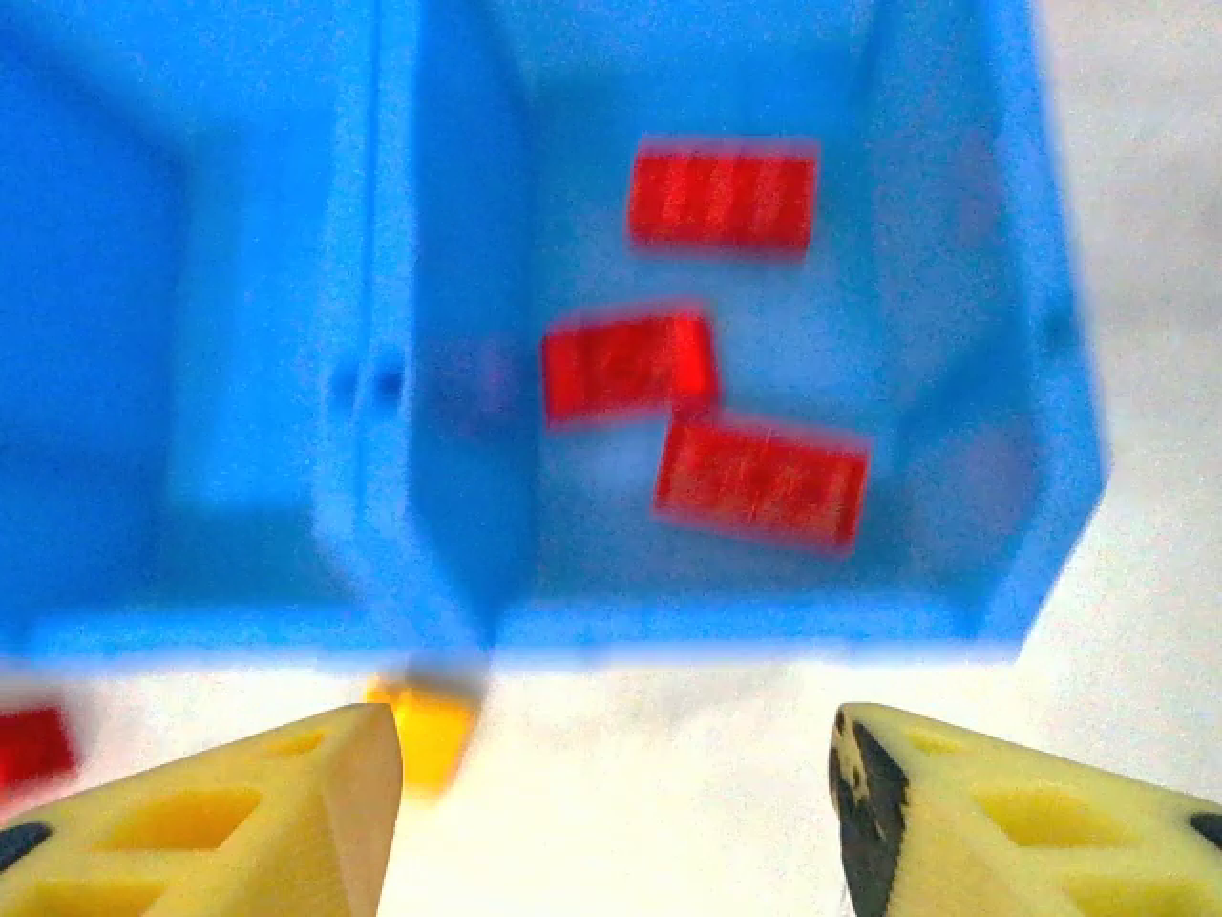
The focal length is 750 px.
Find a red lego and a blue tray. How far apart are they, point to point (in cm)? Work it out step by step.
Red lego: at (701, 195), depth ≈ 26.1 cm
Blue tray: at (298, 228), depth ≈ 30.6 cm
Difference across the image ≈ 15.9 cm
Depth difference = 30.6 − 26.1 = 4.5 cm
Total distance = √(difference across the image² + depth difference²) = √(15.9² + 4.5²) = 16.5 cm
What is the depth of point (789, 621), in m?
0.200
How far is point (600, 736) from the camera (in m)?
0.256
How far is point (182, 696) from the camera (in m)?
0.283
